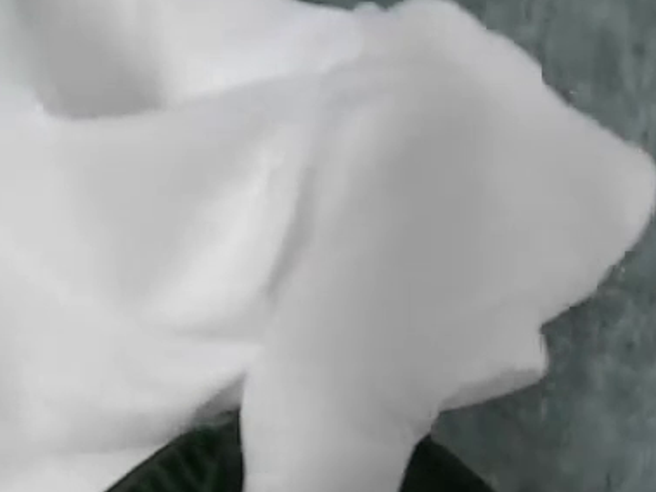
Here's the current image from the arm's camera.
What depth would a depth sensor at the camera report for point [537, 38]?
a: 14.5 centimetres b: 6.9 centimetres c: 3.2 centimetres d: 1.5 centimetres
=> a
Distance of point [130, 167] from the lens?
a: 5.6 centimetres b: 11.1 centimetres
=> b
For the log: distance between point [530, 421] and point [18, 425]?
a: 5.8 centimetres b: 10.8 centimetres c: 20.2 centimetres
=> b
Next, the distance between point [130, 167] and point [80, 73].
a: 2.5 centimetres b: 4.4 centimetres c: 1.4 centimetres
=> c
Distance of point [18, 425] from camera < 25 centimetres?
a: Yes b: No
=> a
